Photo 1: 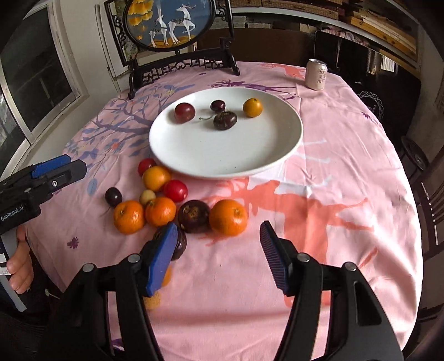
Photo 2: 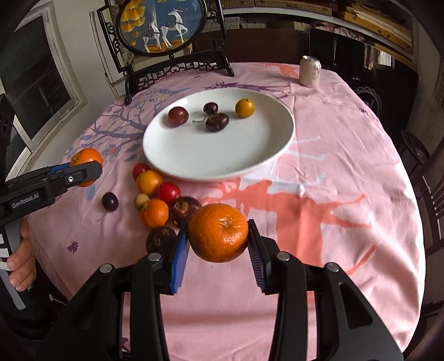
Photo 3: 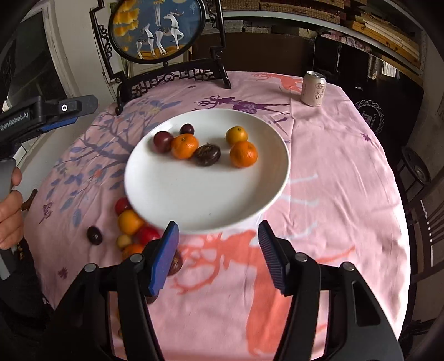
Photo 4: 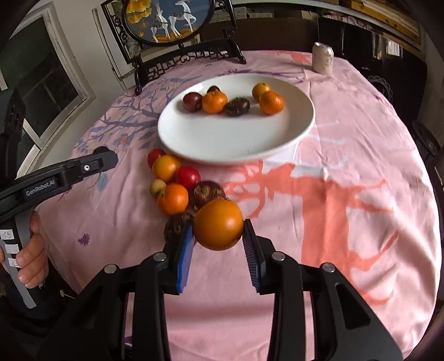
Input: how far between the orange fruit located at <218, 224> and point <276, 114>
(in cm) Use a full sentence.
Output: Measured point to point, the orange fruit located at <218, 224> and point <276, 114> are 22.5 cm apart.
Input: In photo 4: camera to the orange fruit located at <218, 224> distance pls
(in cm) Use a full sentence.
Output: The orange fruit located at <218, 224> has a depth from the camera of 10.4 cm.
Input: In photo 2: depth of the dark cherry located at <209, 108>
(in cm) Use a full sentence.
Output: Relative to the camera, the dark cherry located at <209, 108> sits at a depth of 30.9 cm.
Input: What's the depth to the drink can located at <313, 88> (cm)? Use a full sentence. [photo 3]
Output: The drink can located at <313, 88> sits 34.0 cm from the camera.
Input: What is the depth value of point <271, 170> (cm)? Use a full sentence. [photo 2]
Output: The camera is separated from point <271, 170> by 23.2 cm.
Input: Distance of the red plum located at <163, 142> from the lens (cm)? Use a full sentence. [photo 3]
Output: Relative to the camera, the red plum located at <163, 142> sits at a depth of 27.4 cm.
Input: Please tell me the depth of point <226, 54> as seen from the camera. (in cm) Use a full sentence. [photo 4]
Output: The depth of point <226, 54> is 48.9 cm.
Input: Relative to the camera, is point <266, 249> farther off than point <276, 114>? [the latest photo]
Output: No.
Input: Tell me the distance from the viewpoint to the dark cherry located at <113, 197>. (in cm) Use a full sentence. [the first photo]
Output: Seen from the camera, the dark cherry located at <113, 197> lies at a depth of 20.9 cm.
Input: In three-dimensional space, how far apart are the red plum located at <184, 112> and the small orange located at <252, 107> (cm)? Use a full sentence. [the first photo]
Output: Going straight from the red plum located at <184, 112> to the small orange located at <252, 107> covers 12.3 cm.
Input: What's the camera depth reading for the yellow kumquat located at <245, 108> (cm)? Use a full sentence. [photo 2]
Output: Relative to the camera, the yellow kumquat located at <245, 108> sits at a depth of 28.3 cm.
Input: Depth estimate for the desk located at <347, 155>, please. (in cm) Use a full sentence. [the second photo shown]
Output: Relative to the camera, the desk located at <347, 155> sits at a depth of 22.2 cm.
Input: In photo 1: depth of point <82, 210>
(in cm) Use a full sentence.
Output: Measured from the camera, point <82, 210> is 22.2 cm away.
